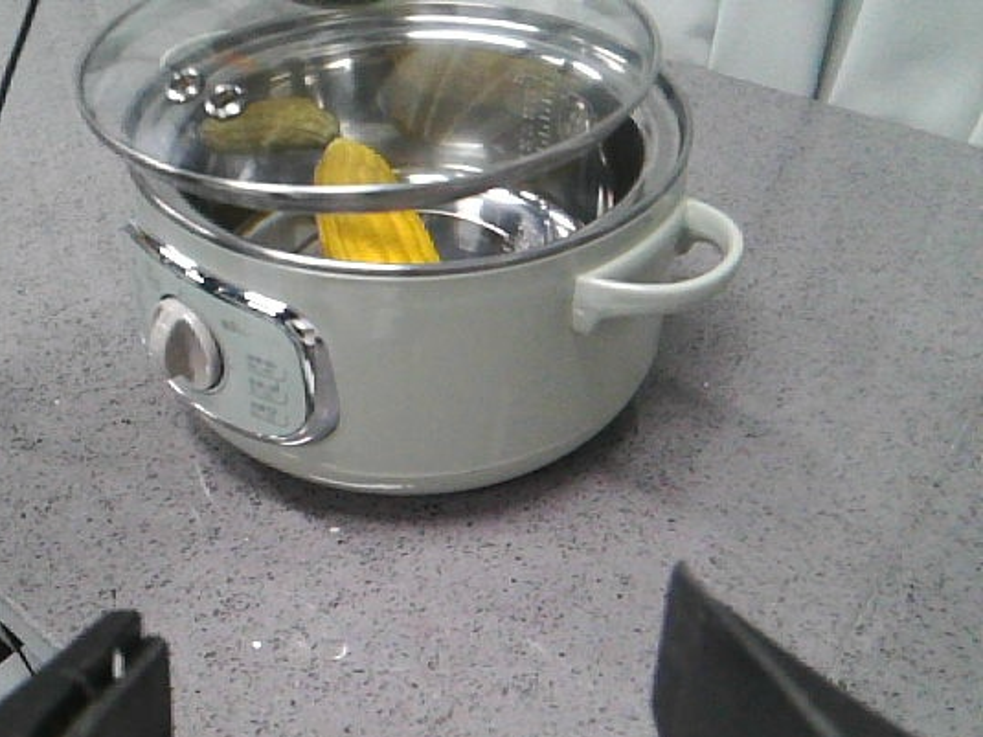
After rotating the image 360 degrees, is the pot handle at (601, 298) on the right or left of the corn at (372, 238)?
right
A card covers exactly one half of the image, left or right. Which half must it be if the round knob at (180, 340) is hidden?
left
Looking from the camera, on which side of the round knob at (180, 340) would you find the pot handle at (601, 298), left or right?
right
